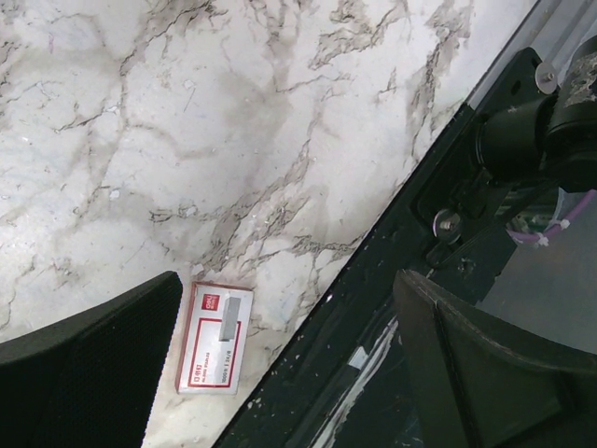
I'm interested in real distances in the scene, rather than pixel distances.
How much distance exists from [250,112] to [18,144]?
0.136 metres

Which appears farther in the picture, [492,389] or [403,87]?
[403,87]

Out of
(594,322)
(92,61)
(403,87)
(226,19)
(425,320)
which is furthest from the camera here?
(594,322)

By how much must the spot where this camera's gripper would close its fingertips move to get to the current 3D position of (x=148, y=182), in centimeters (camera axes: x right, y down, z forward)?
(-8.8, -4.6, 10.2)

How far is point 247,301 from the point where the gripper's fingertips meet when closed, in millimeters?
119

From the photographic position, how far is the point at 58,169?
9.16 inches

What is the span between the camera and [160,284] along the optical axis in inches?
5.14

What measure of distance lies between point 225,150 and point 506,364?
0.750ft

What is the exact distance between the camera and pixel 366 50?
0.308m

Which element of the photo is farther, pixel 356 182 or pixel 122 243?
pixel 356 182

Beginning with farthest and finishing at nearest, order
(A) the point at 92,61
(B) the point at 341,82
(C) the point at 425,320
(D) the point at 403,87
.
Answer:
(D) the point at 403,87 → (B) the point at 341,82 → (A) the point at 92,61 → (C) the point at 425,320

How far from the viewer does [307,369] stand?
294 mm

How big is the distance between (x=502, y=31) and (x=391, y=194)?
0.194 m

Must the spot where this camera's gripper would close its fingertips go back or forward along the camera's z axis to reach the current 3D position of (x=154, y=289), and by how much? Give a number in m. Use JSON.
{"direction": "back", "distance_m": 0.025}

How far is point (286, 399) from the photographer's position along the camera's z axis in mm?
288

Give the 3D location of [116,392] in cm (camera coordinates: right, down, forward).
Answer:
(-4.5, 4.1, 9.9)

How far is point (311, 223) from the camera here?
29.3 cm

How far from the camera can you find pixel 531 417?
6.2cm

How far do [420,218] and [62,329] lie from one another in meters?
0.280

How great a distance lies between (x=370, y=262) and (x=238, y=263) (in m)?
0.105

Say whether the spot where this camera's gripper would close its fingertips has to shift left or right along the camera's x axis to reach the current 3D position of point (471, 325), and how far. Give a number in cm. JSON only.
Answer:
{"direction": "right", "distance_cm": 4.4}

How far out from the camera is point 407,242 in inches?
12.81

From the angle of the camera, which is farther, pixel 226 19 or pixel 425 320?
pixel 226 19

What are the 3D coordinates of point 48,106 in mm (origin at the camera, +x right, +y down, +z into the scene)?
(-142, -66, 230)

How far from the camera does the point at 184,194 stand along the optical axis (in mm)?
259

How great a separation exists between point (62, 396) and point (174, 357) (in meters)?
0.191

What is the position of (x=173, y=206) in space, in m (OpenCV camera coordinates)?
(-0.079, -0.011, 0.257)
